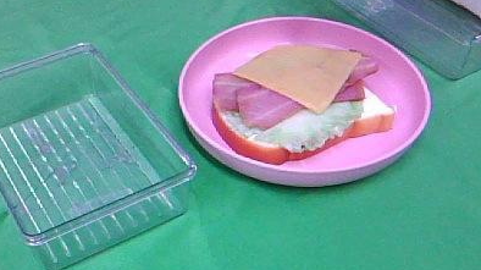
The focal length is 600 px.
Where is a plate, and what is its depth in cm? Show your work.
Position in the image: (398, 81)
Edges: (180, 102), (430, 102)
Size in the image = 430 − 180 = 250 px
Real size ≈ 20.8 cm
Distance = focal length × real size / size in the image = 600 × 20.8 / 250 = 49.9 cm
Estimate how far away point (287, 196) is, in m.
0.479
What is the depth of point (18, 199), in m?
0.484
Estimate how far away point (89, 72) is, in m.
0.552
